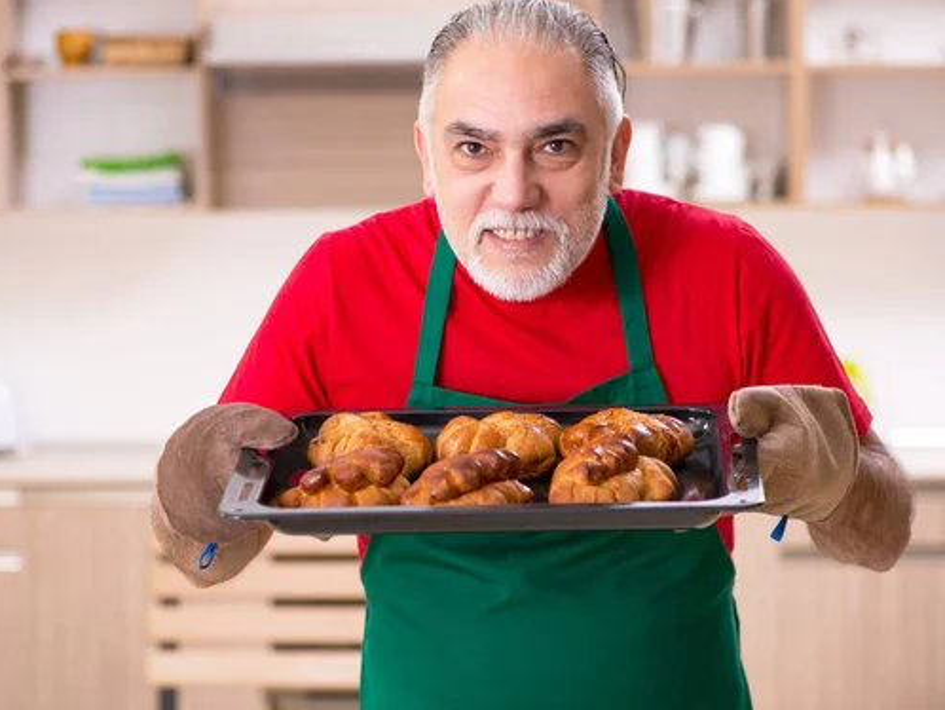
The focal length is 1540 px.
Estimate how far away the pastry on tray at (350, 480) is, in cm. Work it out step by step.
Edges: (282, 492), (408, 485)
Actual span: about 11.6 cm
Apparent span = sqrt((408 - 282)^2 + (492 - 485)^2) = 126 px
Depth = focal length * actual span / apparent span = 1540 * 11.6 / 126 = 141.8 cm
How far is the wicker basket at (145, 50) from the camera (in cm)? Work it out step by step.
Edges: (95, 50), (195, 50)
Actual span: about 25.5 cm
Apparent span = 195 - 95 = 100 px
Depth = focal length * actual span / apparent span = 1540 * 25.5 / 100 = 392.7 cm
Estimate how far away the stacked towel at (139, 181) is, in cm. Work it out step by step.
Edges: (81, 181), (185, 174)
Actual span: about 27.1 cm
Apparent span = sqrt((185 - 81)^2 + (181 - 174)^2) = 104 px
Depth = focal length * actual span / apparent span = 1540 * 27.1 / 104 = 401.3 cm
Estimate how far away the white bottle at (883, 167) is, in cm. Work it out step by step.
Edges: (879, 129), (882, 197)
Actual span: about 17.6 cm
Apparent span = sqrt((882 - 879)^2 + (197 - 129)^2) = 68 px
Depth = focal length * actual span / apparent span = 1540 * 17.6 / 68 = 398.6 cm
